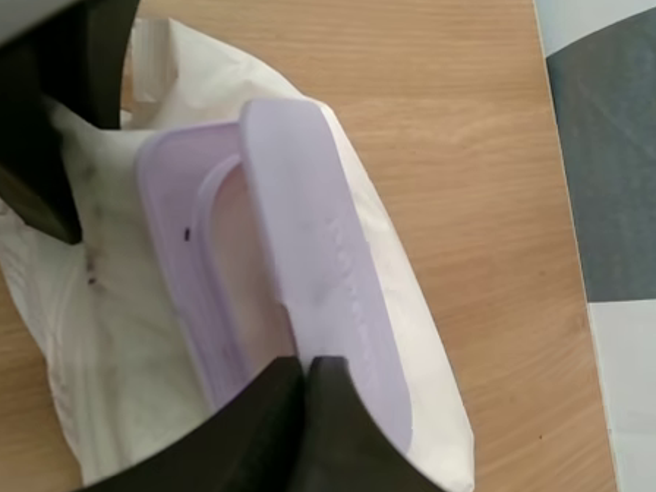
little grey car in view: N
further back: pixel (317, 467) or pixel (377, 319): pixel (377, 319)
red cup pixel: not in frame
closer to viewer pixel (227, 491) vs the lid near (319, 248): pixel (227, 491)
